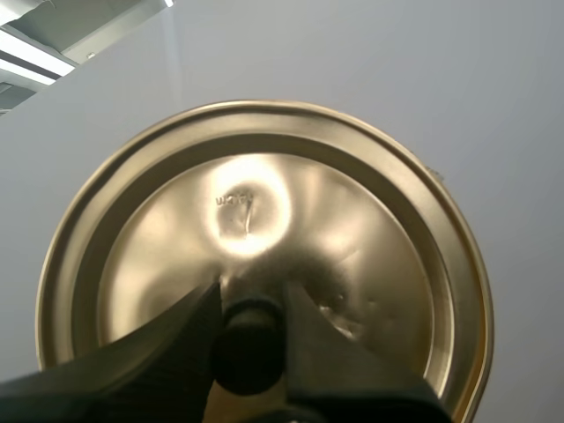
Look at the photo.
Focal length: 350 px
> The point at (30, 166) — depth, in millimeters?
378 millimeters
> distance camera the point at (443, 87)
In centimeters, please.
36.9 centimeters
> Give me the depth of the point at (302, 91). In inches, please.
14.7 inches
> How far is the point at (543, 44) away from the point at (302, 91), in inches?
10.4 inches
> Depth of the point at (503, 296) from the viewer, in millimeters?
365 millimeters
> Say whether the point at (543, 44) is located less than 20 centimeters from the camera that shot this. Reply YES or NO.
NO
